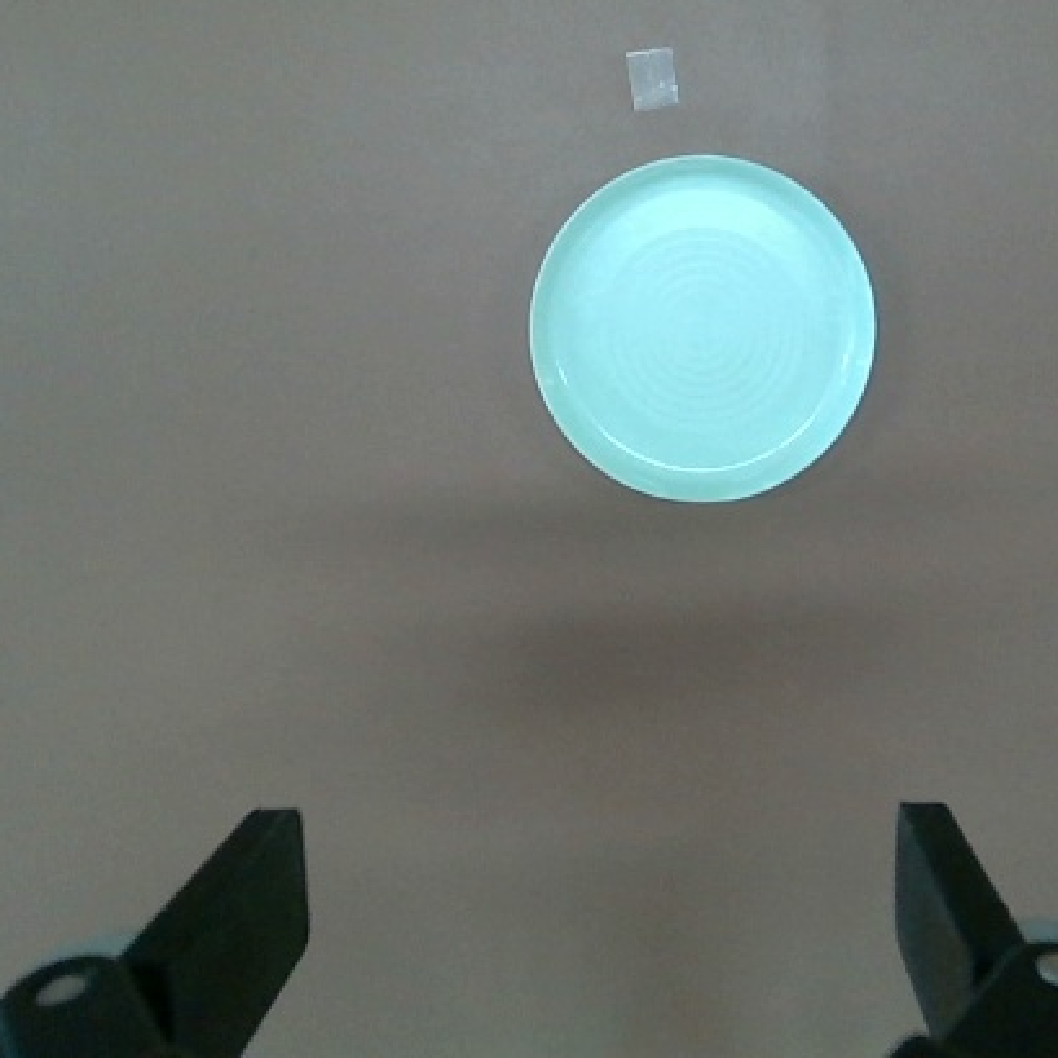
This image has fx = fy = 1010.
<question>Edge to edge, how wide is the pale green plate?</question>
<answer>About 18.4 cm.</answer>
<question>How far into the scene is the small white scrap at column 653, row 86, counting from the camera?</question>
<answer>About 52.6 cm.</answer>
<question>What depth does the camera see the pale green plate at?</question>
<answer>About 54.4 cm.</answer>
